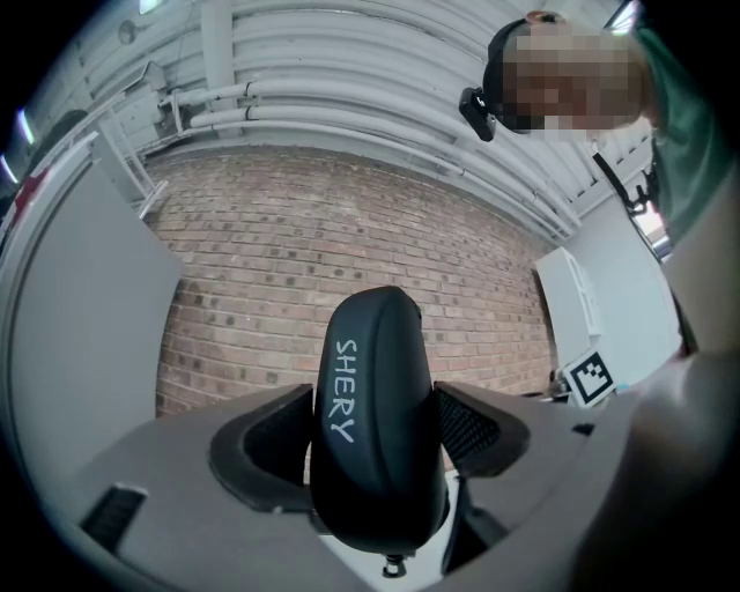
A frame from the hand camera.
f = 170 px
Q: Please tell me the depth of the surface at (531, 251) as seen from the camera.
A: From the lens, the surface at (531, 251) is about 123.2 cm away.
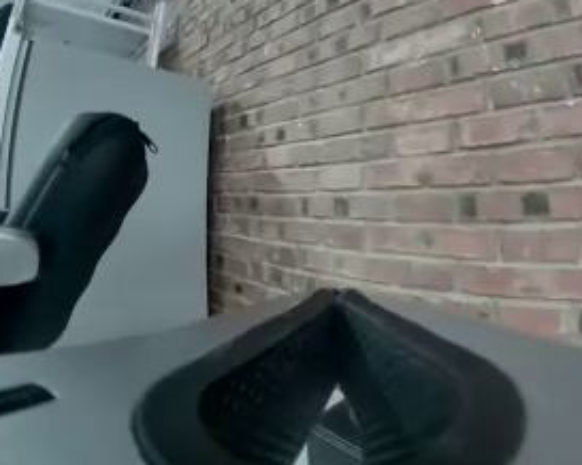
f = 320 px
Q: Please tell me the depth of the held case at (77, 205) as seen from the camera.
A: From the lens, the held case at (77, 205) is about 16.9 cm away.
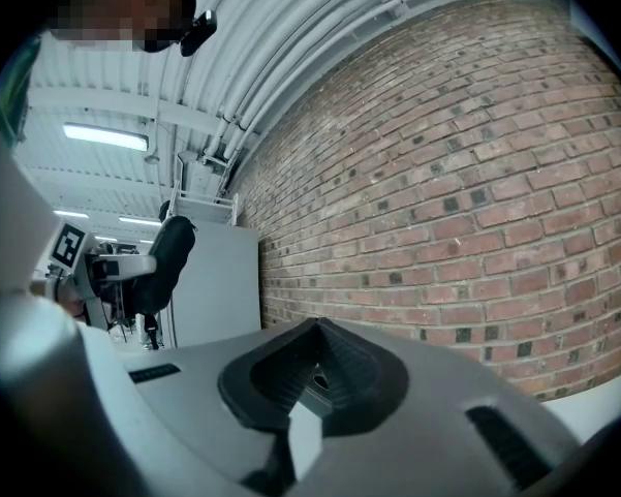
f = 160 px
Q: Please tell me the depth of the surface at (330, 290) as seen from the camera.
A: From the lens, the surface at (330, 290) is about 61.8 cm away.
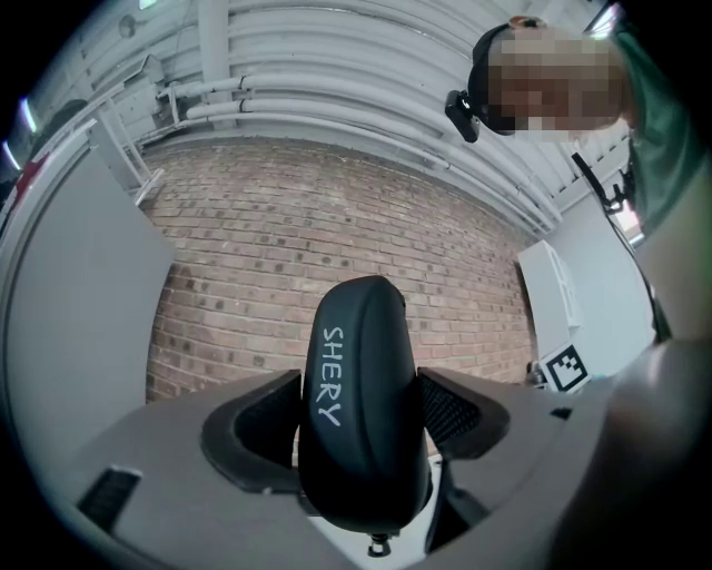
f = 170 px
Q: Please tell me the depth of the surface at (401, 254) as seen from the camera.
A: From the lens, the surface at (401, 254) is about 79.4 cm away.
